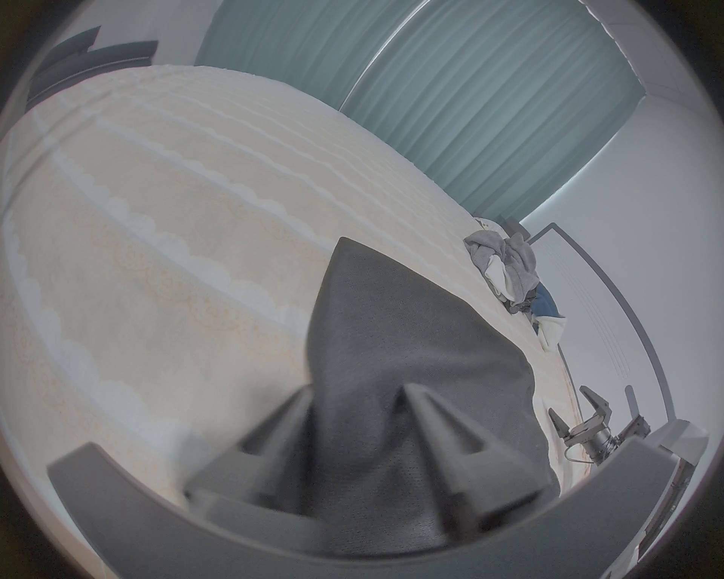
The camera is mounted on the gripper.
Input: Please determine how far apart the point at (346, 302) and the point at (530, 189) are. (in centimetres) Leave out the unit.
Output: 195.7
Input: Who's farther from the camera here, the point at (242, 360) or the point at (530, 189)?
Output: point at (530, 189)
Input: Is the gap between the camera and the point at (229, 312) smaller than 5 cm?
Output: No.
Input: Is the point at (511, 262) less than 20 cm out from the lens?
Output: No.
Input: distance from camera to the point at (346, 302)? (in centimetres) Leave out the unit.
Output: 12.2
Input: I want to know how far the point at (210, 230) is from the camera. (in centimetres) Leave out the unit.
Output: 10.1
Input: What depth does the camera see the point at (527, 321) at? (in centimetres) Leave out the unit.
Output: 53.0
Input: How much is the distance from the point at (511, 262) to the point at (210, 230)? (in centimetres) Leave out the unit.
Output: 54.7
